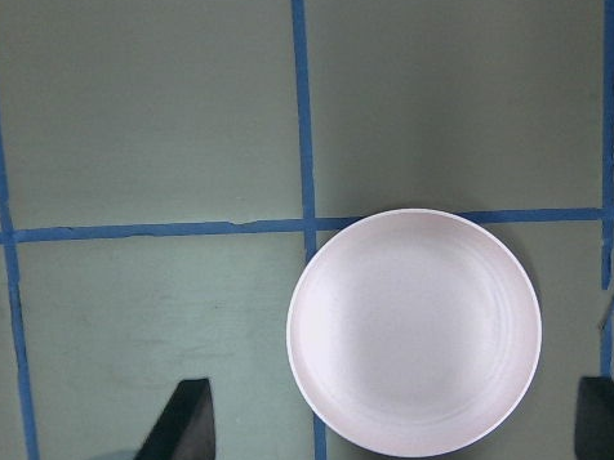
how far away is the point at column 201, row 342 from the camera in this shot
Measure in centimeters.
Approx. 49.6 centimeters.
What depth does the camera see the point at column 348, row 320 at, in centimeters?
Approx. 48.2 centimeters.
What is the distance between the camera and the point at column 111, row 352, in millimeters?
Approx. 501 millimeters.
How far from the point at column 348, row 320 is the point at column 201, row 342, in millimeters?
Approx. 121 millimeters.
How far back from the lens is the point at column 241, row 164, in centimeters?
Approx. 48.0 centimeters.
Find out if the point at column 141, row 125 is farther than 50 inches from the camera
No.
